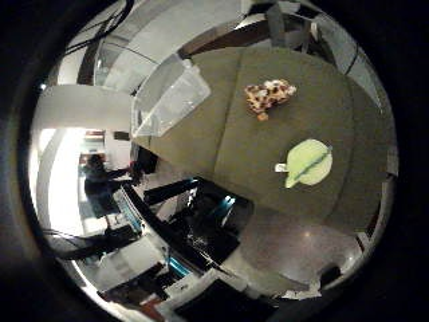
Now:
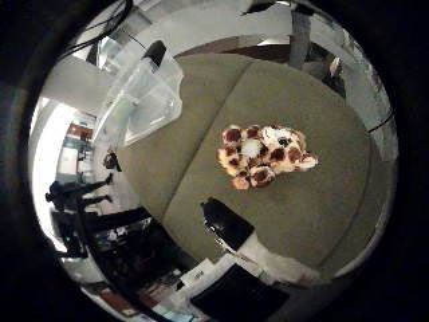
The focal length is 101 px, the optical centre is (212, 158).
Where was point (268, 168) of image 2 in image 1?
[274, 97]
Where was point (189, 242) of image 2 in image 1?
[239, 179]
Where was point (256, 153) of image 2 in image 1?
[265, 93]
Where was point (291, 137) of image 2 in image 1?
[279, 81]
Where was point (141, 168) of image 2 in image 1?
[184, 141]
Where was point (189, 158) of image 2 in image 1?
[225, 117]
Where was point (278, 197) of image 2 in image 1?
[288, 120]
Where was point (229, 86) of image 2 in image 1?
[236, 69]
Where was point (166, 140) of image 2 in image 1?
[203, 112]
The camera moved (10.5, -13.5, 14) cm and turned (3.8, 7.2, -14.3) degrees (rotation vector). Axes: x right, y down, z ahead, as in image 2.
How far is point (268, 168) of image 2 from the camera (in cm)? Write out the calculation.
In image 1: (274, 97)
Lens distortion: too large to triangulate
Estimated depth ≈ 13.6 cm
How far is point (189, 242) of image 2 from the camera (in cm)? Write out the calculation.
In image 1: (239, 179)
Lens distortion: too large to triangulate
Estimated depth ≈ 25.7 cm
